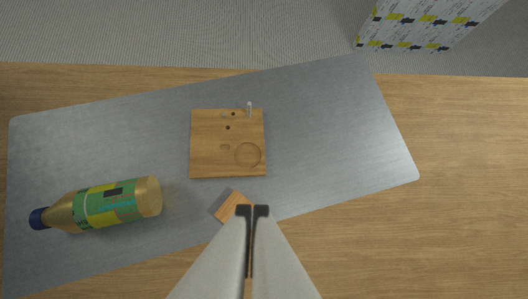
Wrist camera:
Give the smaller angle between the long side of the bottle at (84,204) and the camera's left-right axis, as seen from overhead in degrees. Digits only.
13
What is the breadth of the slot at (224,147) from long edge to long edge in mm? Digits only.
10
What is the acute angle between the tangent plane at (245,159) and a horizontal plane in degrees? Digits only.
0
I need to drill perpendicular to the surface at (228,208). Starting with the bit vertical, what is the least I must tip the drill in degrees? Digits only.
0
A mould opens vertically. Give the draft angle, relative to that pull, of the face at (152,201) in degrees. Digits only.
0
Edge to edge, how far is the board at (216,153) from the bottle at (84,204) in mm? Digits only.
47
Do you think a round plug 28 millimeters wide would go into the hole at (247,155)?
yep
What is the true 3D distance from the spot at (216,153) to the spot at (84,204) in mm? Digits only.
187
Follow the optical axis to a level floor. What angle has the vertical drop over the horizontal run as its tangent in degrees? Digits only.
72
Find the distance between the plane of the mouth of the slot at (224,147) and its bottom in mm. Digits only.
4
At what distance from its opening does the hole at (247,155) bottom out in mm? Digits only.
5
